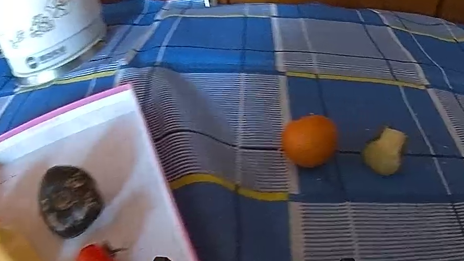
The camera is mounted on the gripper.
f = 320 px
[request] At what distance from the camera does the white kettle at (47, 20) appear? [centimeters]
[reply] 28.2
[request] which one is more distant the dark fruit at (71, 204) or the orange at (309, 138)
[reply] orange
[request] How far do you reckon the orange at (309, 138) is from the dark fruit at (71, 204)? [centimeters]
[reply] 16.7
[request] need width of the orange at (309, 138)
[centimeters]
[reply] 4.1
